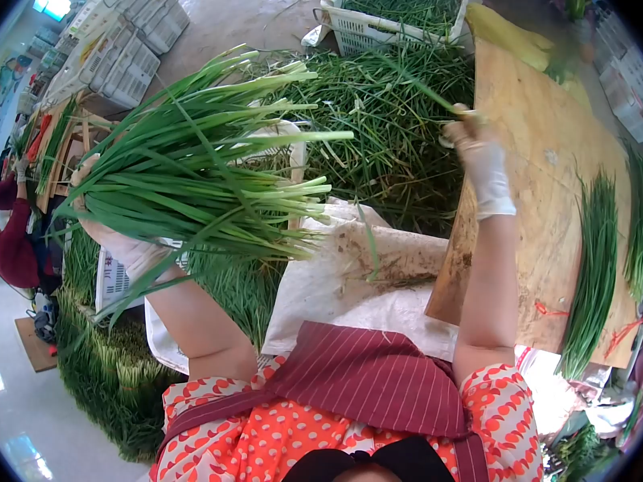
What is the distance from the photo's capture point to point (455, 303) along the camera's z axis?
0.322m

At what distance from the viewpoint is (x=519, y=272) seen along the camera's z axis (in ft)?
0.981

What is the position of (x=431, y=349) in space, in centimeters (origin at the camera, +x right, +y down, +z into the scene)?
(16.3, 15.8, 31.3)

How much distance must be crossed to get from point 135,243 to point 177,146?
10.8 centimetres

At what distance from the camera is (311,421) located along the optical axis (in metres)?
0.178

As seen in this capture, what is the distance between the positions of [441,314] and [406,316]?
0.192 feet

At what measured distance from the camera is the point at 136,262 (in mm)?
199

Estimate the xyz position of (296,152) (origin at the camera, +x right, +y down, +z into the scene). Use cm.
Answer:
(-5.3, -19.3, 51.0)

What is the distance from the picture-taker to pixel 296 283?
0.396m

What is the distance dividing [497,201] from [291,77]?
0.246m

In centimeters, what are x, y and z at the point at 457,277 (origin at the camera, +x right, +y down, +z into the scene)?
(20.1, 5.4, 32.2)

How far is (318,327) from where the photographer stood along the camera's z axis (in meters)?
0.283

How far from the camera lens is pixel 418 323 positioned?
1.139ft

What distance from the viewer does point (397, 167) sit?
1.792 ft

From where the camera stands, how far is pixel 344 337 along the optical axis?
26.3 cm

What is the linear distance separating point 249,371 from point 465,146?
1.213ft

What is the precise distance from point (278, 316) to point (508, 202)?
1.211ft
